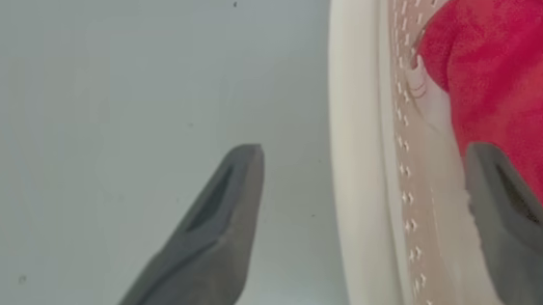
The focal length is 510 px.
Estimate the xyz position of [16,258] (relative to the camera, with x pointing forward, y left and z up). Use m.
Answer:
(0.325, 0.141, -0.058)

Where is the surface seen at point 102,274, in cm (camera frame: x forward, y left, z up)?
(31.0, 9.0, -6.5)

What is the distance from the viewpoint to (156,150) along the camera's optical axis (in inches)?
12.36

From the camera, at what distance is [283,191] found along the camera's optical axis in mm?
292

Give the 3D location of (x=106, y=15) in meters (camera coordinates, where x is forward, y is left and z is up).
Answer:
(0.332, 0.102, 0.086)

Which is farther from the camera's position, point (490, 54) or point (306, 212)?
point (306, 212)

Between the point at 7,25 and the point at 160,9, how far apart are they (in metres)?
0.100

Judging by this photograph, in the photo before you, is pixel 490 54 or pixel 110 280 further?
pixel 110 280

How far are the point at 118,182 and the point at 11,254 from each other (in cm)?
7.2

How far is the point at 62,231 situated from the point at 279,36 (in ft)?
0.538

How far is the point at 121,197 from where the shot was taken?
315mm

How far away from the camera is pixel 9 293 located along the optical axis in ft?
1.062

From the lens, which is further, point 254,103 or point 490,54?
point 254,103

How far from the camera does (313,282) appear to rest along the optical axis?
11.14 inches

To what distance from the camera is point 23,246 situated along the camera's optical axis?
0.325 meters

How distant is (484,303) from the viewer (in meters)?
0.227

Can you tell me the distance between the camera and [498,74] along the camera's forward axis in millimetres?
228

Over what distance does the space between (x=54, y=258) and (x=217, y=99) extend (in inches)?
4.92

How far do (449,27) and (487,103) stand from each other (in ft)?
0.139

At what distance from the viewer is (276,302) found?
0.933ft
